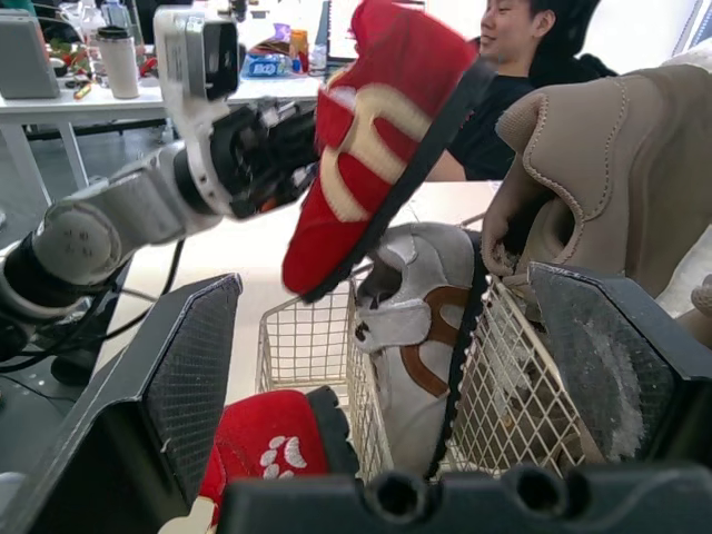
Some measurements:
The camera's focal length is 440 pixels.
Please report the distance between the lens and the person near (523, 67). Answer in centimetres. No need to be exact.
102cm.

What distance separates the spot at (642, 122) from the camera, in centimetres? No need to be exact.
15cm.

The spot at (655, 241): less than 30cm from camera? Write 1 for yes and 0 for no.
1

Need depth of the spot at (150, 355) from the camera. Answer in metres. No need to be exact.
0.06m.

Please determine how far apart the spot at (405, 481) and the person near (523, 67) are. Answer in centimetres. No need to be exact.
116cm.

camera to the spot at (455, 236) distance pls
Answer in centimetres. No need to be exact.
23cm.

